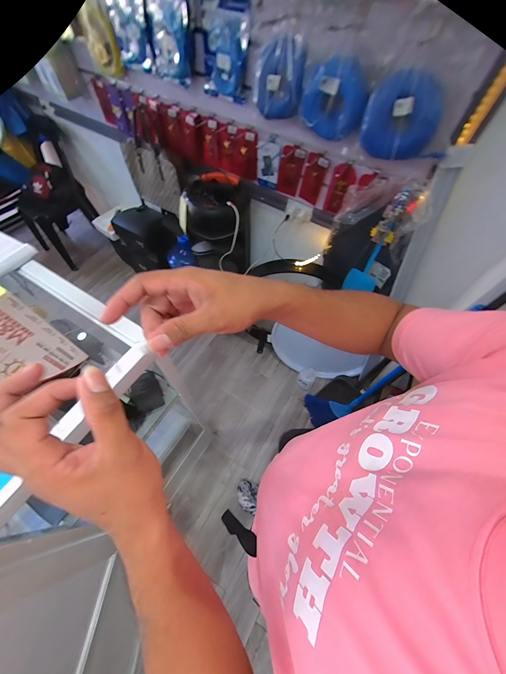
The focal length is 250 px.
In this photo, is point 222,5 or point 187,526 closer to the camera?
point 222,5

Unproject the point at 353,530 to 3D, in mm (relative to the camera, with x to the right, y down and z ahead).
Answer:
(80, 154, 202)

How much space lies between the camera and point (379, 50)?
1.952ft

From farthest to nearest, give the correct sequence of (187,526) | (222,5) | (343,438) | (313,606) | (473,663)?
(187,526)
(222,5)
(343,438)
(313,606)
(473,663)

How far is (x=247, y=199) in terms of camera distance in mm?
1010

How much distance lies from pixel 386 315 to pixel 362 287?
2.501ft

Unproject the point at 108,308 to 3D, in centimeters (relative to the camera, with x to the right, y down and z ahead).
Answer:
(-12.7, -2.5, 22.4)

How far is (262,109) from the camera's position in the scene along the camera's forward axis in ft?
2.456

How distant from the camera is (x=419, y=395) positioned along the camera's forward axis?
0.846ft

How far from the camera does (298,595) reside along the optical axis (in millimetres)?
205

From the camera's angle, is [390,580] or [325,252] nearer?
[390,580]

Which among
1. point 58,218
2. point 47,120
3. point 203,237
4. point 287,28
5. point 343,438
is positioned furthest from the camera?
point 58,218

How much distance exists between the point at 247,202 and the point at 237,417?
108.9 centimetres

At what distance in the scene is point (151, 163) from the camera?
3.619 ft

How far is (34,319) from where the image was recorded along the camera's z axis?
0.333 meters

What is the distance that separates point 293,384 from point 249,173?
1115 mm

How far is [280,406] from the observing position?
56.97 inches

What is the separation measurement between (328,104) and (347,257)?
0.505 meters

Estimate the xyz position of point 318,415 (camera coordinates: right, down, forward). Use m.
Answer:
(0.371, 0.444, 1.426)

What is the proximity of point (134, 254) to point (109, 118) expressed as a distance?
671 mm

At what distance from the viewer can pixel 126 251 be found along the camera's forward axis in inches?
65.97

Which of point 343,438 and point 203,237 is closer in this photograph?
point 343,438

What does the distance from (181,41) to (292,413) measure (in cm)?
152.5
